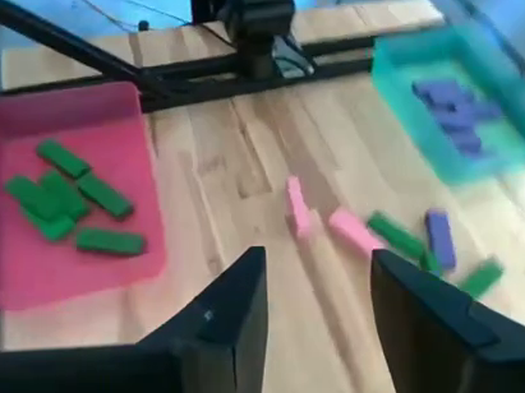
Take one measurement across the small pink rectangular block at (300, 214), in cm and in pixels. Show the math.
Physical size ≈ 7.8 cm
Endpoints: (293, 176), (305, 236)
Apparent size = √((305 − 293)² + (236 − 176)²) = 61 px
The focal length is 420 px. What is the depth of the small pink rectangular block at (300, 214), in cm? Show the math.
Distance = focal length × physical size ÷ apparent size = 420 × 7.8 ÷ 61 = 53.7 cm
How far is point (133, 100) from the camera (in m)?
0.53
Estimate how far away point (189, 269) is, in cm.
46.6
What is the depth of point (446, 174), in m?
0.56
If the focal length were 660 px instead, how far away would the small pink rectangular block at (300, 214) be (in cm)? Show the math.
Distance = focal length × physical size ÷ apparent size = 660 × 7.8 ÷ 61 = 84.4 cm
